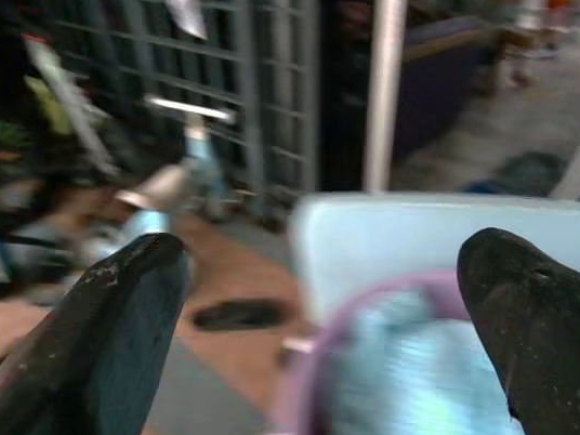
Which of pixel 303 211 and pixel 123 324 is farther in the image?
pixel 303 211

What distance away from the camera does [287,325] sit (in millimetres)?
1100

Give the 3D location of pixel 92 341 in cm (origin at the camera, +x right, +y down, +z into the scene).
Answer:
(-2.8, 1.7, 6.1)

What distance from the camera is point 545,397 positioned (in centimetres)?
6.9

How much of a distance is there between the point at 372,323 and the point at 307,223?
136 millimetres

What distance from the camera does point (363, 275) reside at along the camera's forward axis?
0.487m

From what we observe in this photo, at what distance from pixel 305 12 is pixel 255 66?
21.6 centimetres

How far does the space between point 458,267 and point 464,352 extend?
26.0 centimetres

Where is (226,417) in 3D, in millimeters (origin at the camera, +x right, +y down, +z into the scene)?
(-136, 429, 925)

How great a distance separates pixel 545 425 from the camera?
6.8cm

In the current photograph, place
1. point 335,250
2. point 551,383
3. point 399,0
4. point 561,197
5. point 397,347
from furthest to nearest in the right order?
point 399,0
point 561,197
point 335,250
point 397,347
point 551,383

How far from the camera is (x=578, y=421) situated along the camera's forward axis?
6.2 cm

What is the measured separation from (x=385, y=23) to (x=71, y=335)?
1144 mm

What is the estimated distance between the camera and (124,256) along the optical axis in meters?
0.080

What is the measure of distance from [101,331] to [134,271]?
14mm

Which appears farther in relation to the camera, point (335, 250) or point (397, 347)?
point (335, 250)

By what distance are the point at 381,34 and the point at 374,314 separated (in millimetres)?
884

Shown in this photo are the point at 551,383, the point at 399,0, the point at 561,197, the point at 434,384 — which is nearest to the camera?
the point at 551,383

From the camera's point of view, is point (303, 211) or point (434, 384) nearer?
point (434, 384)

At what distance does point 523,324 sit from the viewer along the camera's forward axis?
0.075 meters

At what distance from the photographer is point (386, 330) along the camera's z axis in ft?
1.286

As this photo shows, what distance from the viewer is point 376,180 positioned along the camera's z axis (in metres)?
1.273

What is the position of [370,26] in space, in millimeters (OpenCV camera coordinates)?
(201, -475, 1098)
